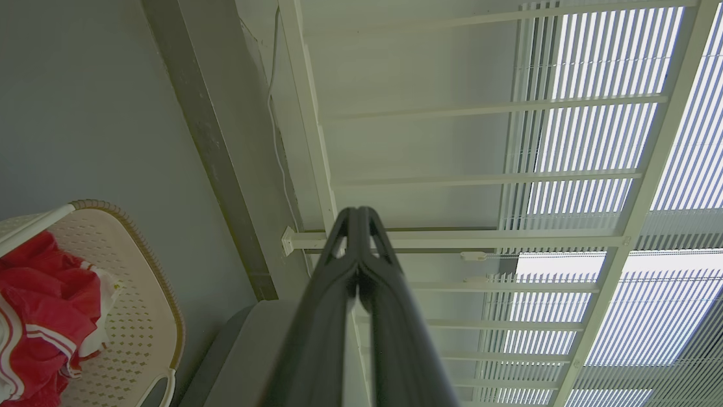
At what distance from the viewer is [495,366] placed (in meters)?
1.33

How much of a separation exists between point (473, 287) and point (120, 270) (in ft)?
3.31

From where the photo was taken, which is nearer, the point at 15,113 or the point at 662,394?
the point at 15,113

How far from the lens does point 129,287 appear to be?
429mm

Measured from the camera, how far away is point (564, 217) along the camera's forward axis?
3.292 feet

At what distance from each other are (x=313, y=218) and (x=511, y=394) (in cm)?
117.8

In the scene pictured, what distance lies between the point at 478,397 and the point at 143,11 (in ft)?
5.88

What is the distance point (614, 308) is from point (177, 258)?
1496 millimetres

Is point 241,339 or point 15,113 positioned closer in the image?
point 15,113

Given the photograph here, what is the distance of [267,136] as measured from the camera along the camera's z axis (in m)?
0.93

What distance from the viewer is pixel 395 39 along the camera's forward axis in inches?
34.27

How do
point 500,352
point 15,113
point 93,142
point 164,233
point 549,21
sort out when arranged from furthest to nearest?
point 500,352 > point 549,21 > point 164,233 > point 93,142 > point 15,113

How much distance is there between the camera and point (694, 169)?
0.96 m

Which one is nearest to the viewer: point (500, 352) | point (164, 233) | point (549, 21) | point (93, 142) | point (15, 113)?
point (15, 113)

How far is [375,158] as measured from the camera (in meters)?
1.07

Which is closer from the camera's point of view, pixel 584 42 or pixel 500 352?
pixel 584 42

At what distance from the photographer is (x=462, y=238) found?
0.95 m

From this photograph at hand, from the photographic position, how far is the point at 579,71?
2.668 ft

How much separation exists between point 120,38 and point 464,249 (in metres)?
1.11

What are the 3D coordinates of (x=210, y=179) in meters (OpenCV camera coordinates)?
(-0.370, -0.060, 0.752)

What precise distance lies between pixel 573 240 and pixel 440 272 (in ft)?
1.55

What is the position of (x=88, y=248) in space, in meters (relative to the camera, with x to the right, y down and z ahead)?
(-0.356, 0.058, 0.386)

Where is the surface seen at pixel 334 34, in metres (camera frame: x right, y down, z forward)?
(-0.074, -0.468, 0.866)
